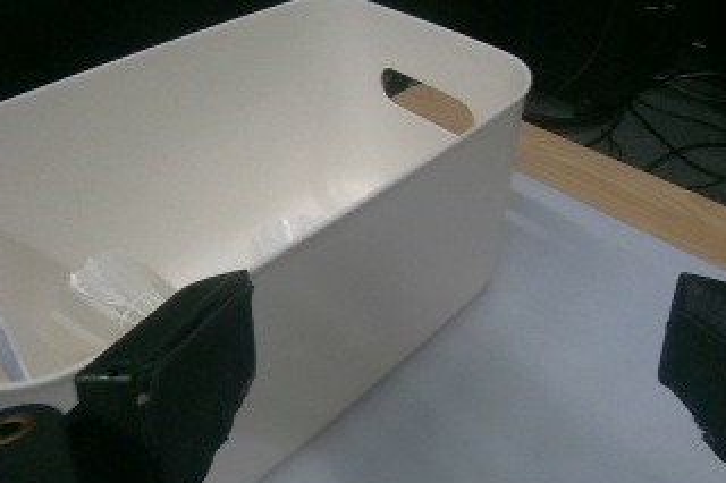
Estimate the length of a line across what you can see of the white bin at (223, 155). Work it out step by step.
Actual size ≈ 23.1 cm
Edge pixels: (168, 45), (308, 438)
Size in the image = √((308 − 168)² + (438 − 45)²) = 417 px
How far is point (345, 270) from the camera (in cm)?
19.4
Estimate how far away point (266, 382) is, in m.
0.200
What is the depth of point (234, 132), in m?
0.329
